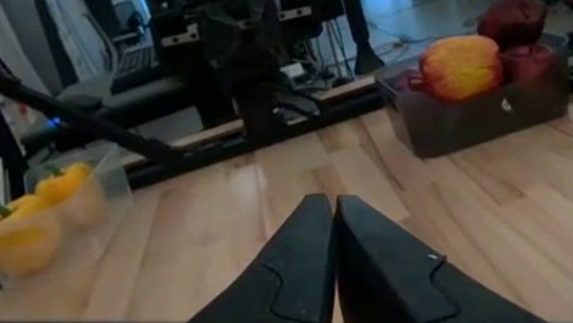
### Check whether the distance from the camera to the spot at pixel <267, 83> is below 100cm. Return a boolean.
True

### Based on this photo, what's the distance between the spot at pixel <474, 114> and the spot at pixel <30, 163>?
About 60.0cm.

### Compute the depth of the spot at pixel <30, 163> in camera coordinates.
About 75.2cm.

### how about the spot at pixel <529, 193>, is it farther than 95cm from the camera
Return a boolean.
False

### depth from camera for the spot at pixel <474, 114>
About 55.9cm.

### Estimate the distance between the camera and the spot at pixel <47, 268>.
About 59.6cm.

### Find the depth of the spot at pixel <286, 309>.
About 6.3cm.

